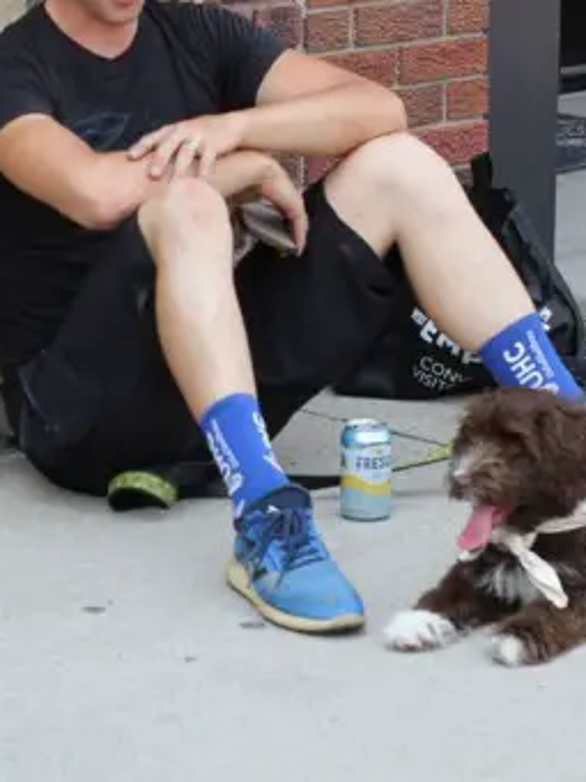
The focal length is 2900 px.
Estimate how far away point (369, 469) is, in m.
4.77
